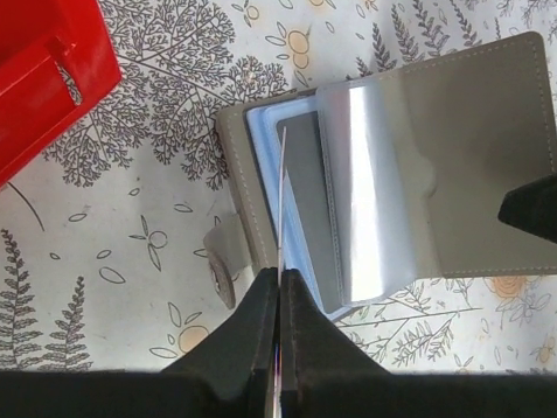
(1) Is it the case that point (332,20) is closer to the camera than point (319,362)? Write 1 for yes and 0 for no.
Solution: 0
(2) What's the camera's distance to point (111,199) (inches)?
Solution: It's 7.0 in away.
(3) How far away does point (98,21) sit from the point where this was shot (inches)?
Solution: It's about 5.0 in away.
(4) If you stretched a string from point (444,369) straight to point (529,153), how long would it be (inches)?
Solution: Around 5.2 in, point to point.
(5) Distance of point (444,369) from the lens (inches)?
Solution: About 10.9 in.
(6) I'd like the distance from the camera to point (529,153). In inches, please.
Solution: 8.3 in or so.
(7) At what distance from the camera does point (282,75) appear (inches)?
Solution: Estimated at 8.5 in.
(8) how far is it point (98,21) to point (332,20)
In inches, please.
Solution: The distance is about 5.2 in.
